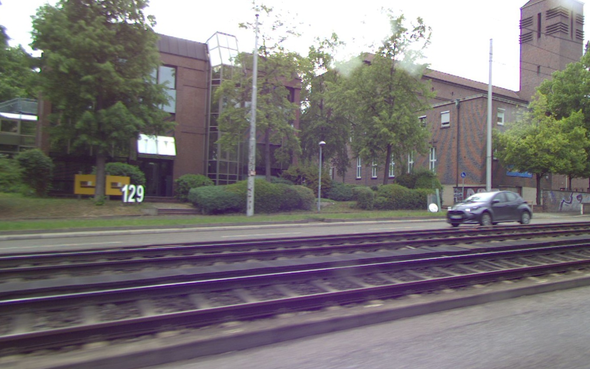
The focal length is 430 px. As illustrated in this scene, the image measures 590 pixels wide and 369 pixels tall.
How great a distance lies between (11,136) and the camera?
31.6m

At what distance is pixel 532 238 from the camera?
10954 mm

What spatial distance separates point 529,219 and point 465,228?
4.78 m

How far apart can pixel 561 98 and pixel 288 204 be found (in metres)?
31.8

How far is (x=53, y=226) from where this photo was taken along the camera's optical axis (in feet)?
50.6

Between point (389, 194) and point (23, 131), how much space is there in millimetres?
26773

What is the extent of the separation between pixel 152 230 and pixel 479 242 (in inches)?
449

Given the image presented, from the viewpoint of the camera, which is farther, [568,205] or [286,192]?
[568,205]

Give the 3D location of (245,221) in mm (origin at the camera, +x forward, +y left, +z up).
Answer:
(18782, 2121, -1532)

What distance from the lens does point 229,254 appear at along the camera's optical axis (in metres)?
8.49

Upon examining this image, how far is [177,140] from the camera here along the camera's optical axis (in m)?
30.3

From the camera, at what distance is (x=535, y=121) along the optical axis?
3272 cm

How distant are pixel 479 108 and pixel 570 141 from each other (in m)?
7.76

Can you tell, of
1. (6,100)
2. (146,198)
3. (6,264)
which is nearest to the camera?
(6,264)

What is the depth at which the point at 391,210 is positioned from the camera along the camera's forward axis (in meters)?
23.3

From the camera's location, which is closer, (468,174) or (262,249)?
(262,249)

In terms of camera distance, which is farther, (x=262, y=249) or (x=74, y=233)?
(x=74, y=233)

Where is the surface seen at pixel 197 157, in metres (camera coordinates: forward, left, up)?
(30.98, 6.97, 1.87)

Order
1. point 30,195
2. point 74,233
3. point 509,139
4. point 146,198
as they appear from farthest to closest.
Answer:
point 509,139, point 146,198, point 30,195, point 74,233

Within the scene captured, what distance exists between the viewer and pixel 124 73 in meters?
21.5

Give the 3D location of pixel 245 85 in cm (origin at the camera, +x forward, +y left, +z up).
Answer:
(2502, 287, 552)

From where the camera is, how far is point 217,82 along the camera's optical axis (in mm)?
25899

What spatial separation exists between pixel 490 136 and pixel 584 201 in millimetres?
8539
